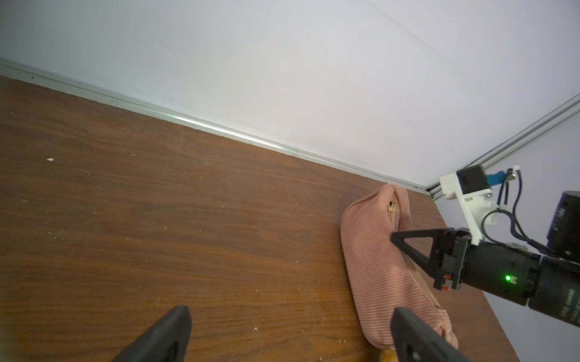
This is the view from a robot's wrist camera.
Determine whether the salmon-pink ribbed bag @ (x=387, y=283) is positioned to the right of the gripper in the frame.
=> yes
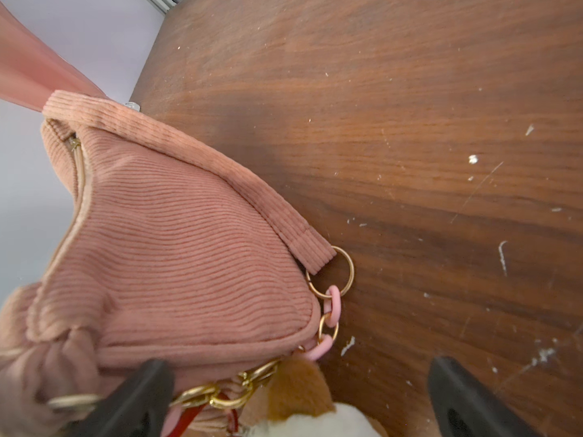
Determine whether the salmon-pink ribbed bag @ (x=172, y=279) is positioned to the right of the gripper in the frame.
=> no
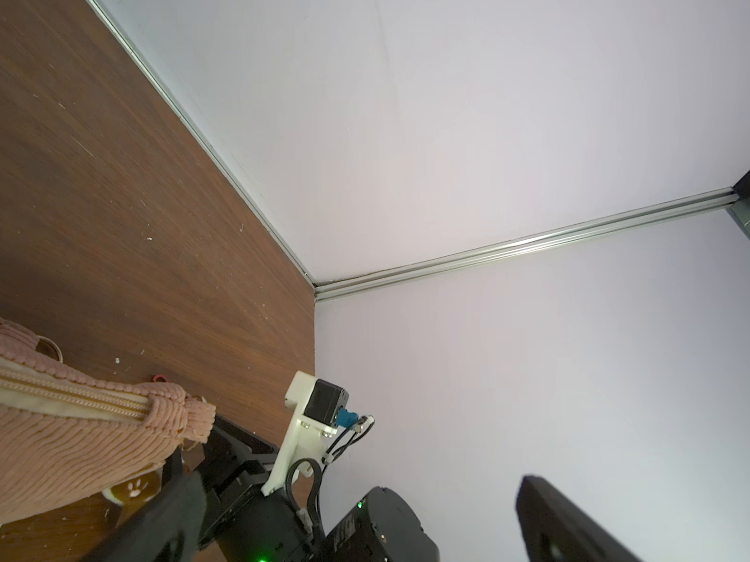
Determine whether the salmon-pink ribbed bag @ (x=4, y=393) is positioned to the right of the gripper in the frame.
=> no
